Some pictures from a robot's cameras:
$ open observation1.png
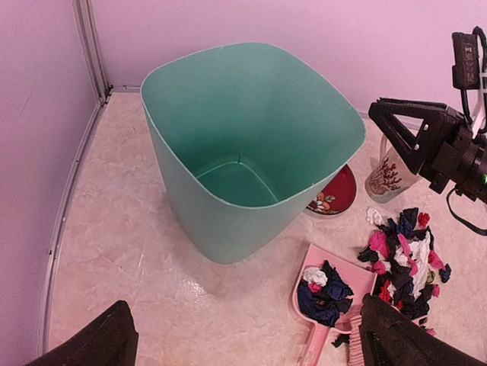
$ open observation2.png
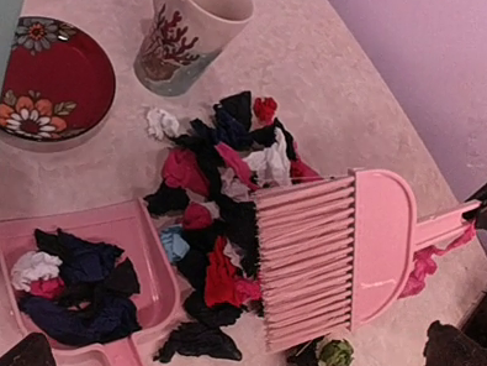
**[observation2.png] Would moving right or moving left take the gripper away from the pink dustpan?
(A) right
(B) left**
A

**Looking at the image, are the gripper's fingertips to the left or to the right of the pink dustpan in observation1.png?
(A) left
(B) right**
A

